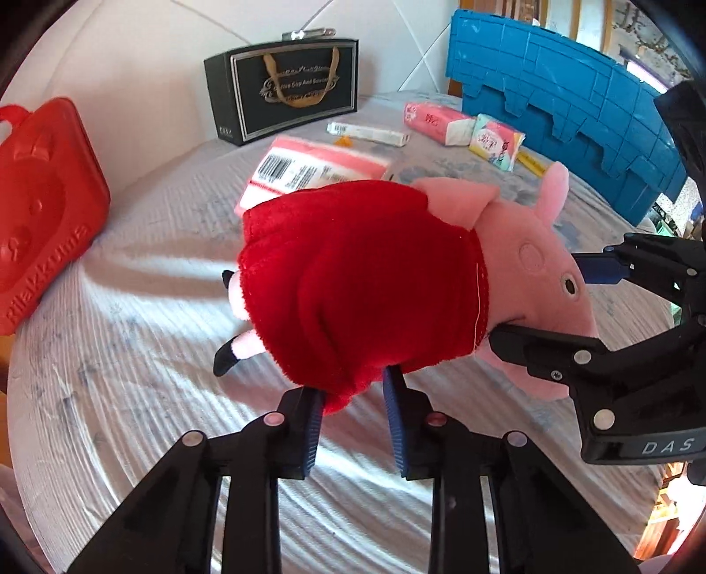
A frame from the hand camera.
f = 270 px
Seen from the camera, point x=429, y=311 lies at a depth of 10 centimeters.
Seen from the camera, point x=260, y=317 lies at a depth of 9 centimeters.
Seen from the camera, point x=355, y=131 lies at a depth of 39 centimeters.
